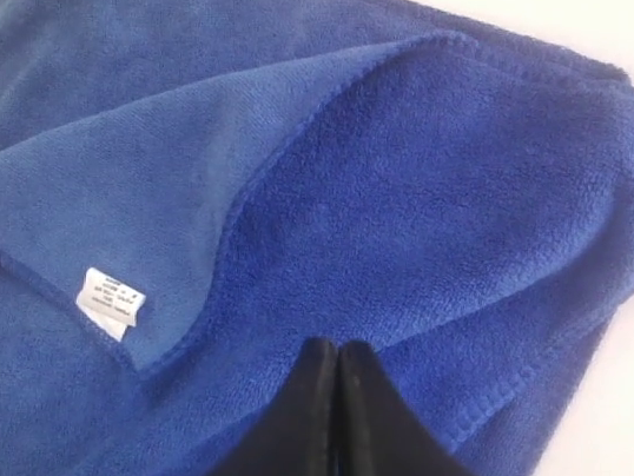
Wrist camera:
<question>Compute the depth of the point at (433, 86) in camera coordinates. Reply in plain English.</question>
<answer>The point at (433, 86) sits 8.2 inches from the camera.</answer>
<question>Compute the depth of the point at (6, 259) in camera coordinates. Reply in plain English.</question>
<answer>The point at (6, 259) sits 9.6 inches from the camera.</answer>
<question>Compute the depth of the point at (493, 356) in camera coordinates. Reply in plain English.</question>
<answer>The point at (493, 356) sits 7.7 inches from the camera.</answer>
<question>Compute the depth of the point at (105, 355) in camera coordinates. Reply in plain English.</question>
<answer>The point at (105, 355) sits 9.1 inches from the camera.</answer>
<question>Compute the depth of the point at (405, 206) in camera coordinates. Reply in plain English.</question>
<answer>The point at (405, 206) sits 8.0 inches from the camera.</answer>
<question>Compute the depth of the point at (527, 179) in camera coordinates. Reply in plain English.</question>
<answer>The point at (527, 179) sits 7.4 inches from the camera.</answer>
